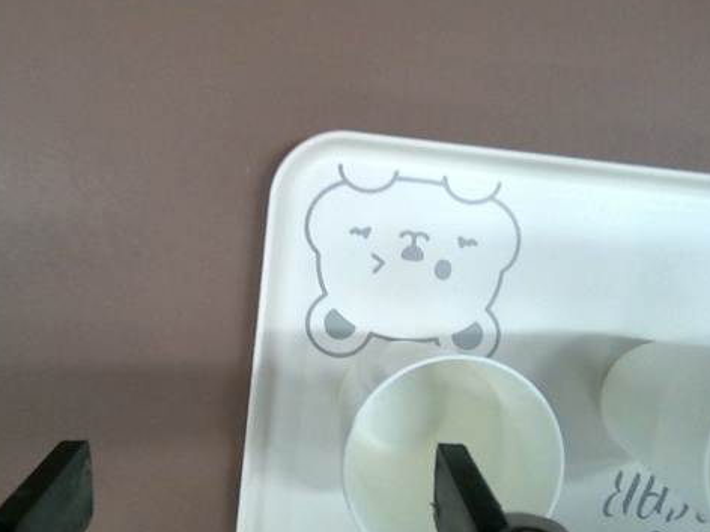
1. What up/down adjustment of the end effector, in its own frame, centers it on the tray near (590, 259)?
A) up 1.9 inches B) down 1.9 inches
A
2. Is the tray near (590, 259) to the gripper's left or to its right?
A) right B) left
A
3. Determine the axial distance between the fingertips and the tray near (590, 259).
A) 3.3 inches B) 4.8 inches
B
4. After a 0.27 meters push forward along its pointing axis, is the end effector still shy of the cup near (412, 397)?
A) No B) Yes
A
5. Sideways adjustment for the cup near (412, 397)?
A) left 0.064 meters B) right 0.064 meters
B
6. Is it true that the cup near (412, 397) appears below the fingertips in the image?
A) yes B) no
B
